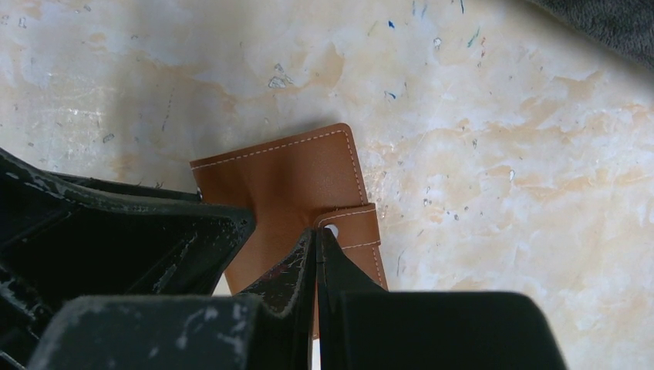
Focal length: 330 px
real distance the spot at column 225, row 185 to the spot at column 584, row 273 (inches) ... 9
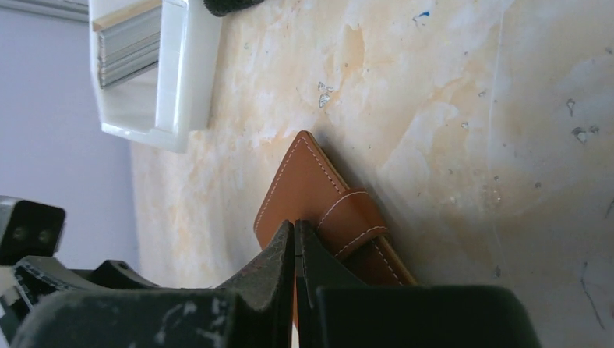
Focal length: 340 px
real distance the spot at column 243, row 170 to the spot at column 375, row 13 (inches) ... 6
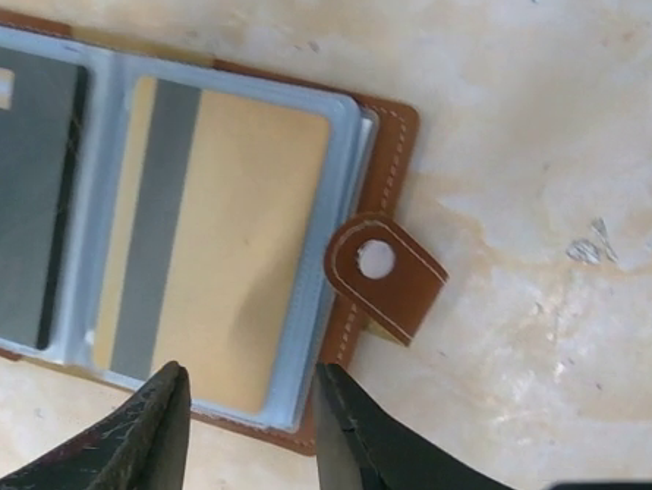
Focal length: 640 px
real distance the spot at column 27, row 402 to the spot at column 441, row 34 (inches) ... 7
